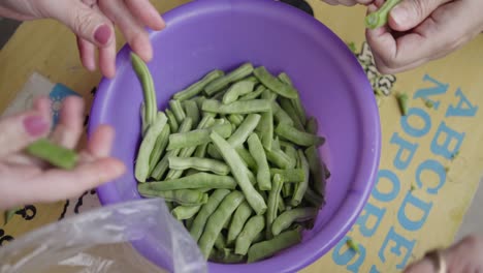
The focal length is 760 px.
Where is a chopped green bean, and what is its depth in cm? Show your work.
Pixel: (194, 182)
Endpoints: (143, 185), (234, 180)
Size in the image = √((234 − 143)² + (185 − 180)²) = 91 px
True size ≈ 8.5 cm
Distance from the camera = focal length × true size / size in the image = 760 × 8.5 / 91 = 71.0 cm
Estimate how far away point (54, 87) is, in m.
0.794
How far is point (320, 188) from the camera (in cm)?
73.3
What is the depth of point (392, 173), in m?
0.792
